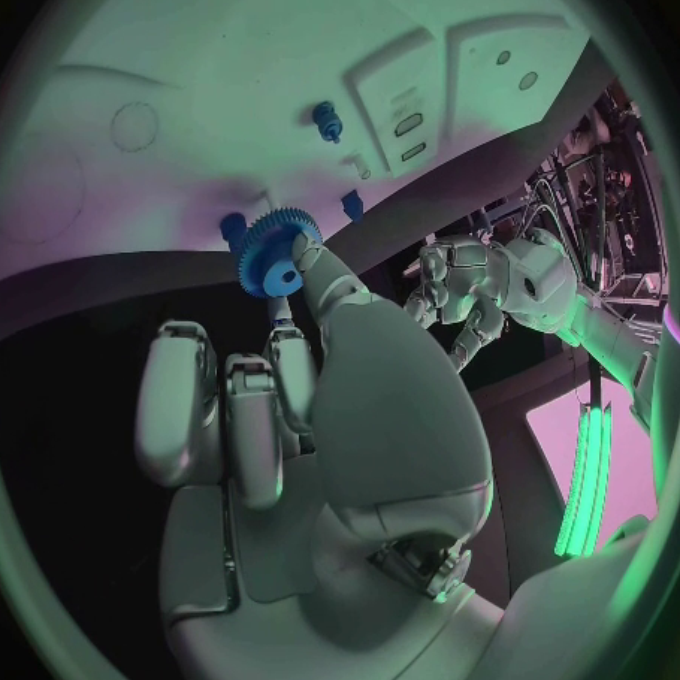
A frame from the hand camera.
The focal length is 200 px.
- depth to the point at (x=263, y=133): 0.087 m.
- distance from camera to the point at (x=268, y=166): 0.112 m.
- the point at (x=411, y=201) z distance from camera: 0.272 m.
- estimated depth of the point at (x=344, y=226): 0.260 m.
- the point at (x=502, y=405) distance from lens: 1.992 m.
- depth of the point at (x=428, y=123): 0.112 m.
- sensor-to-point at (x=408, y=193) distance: 0.245 m.
